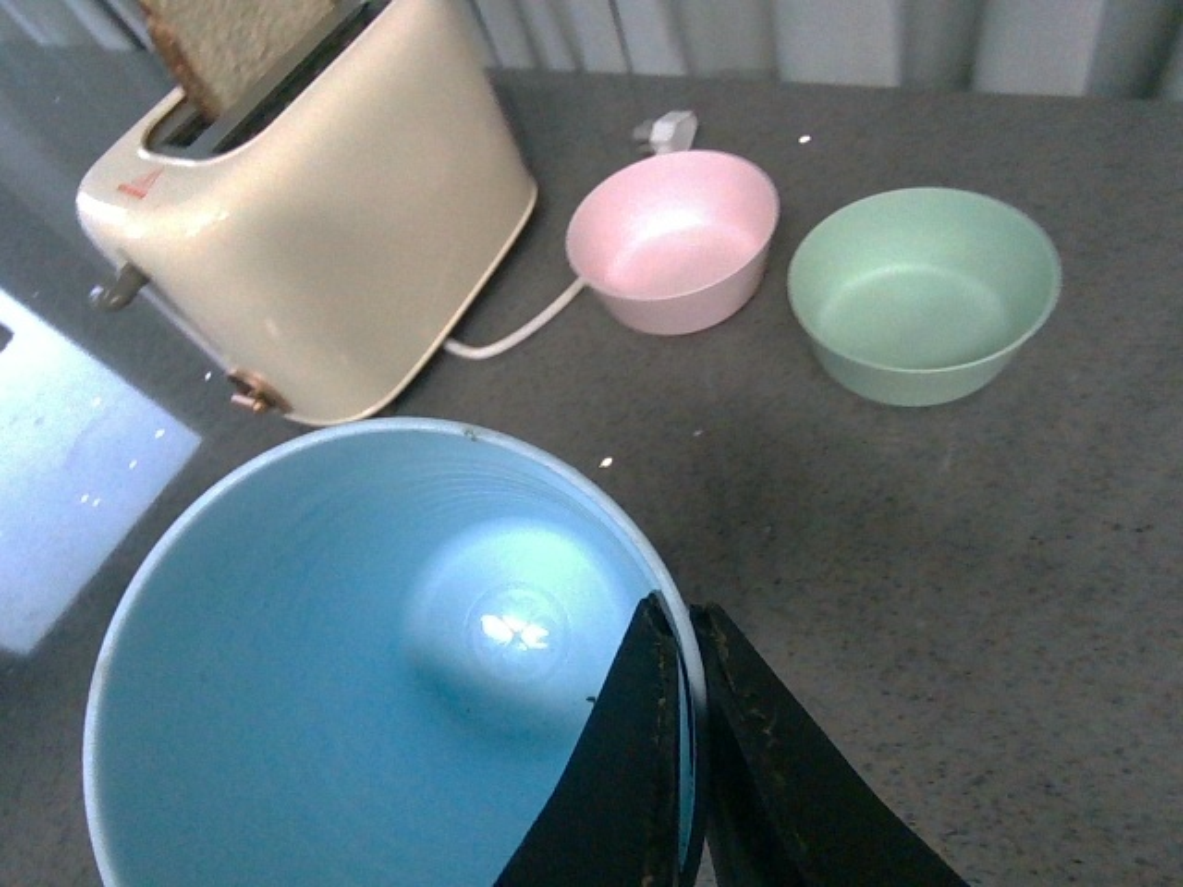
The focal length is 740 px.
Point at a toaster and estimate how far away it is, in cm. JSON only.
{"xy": [315, 231], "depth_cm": 35.6}
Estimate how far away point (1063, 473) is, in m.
0.32
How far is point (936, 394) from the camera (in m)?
0.34
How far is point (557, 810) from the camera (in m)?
0.06
